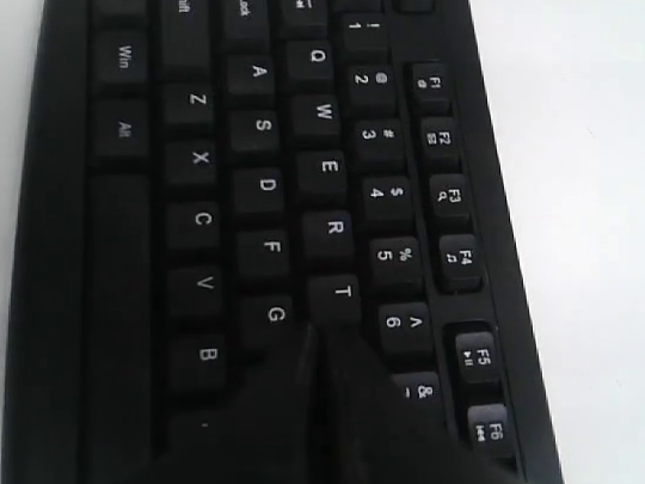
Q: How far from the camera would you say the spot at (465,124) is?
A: 186 mm
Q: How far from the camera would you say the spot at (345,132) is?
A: 180 mm
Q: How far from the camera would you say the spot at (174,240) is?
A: 162 mm
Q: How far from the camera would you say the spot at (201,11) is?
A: 183 mm
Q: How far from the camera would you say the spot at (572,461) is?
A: 185 mm
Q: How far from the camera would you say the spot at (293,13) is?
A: 187 mm
